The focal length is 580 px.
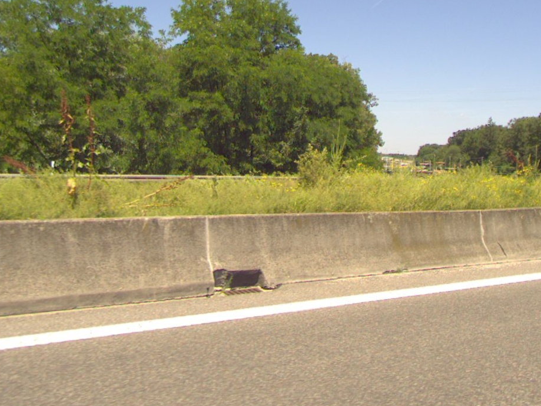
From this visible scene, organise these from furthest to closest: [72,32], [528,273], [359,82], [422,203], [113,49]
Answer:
[359,82]
[113,49]
[72,32]
[422,203]
[528,273]

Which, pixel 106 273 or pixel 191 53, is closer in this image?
pixel 106 273

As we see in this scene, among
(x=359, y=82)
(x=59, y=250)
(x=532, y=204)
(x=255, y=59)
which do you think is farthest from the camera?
(x=359, y=82)

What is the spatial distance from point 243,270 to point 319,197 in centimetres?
196

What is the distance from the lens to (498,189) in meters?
12.0

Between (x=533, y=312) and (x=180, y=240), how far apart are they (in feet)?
13.0

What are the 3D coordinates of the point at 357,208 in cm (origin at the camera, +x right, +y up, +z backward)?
(130, -7, -896)

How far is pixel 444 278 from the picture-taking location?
819 centimetres

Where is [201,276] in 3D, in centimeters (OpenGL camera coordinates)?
(-83, -83, -697)

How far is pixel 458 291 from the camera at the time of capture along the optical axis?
24.6ft

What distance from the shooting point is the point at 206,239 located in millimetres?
7186

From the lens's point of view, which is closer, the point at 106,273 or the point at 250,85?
the point at 106,273

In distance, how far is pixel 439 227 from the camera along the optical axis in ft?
31.0

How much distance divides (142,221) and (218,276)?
3.89 feet

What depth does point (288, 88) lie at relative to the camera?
39165mm

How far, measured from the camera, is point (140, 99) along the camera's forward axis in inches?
1265

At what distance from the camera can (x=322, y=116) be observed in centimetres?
4190

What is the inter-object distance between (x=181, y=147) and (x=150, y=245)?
3276 cm

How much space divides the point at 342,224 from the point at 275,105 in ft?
104

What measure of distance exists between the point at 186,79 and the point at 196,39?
6835 millimetres

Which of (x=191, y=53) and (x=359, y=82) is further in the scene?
(x=359, y=82)

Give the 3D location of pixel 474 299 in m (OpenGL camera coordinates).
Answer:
(2.36, -1.06, -7.00)

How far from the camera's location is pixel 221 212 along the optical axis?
7523 millimetres
